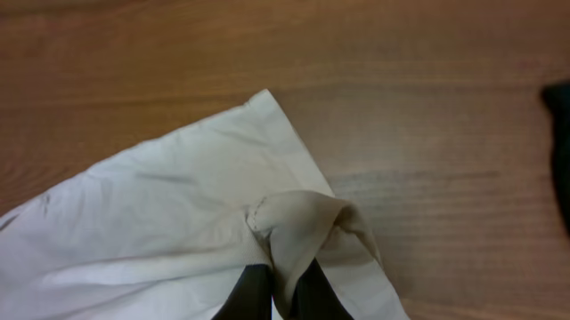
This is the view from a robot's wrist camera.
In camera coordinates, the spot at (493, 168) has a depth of 27.1 centimetres.
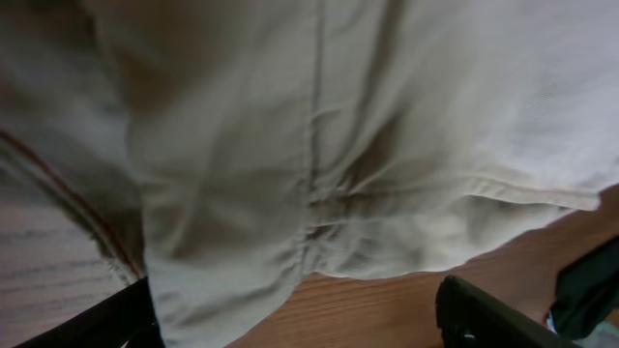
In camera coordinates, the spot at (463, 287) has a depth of 8.2 centimetres.
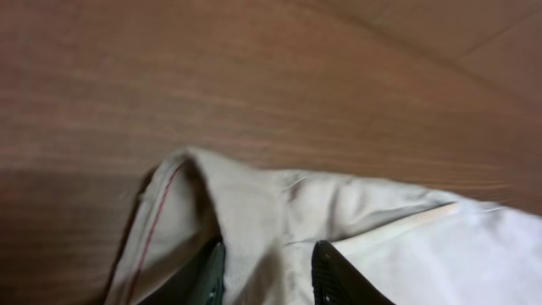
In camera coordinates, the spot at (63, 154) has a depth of 10.6 centimetres.
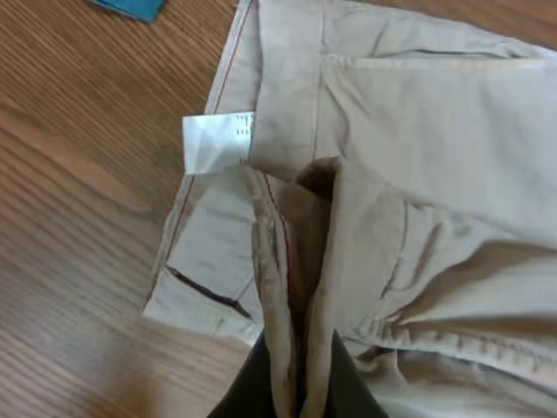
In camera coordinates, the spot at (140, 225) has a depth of 24.7 centimetres.
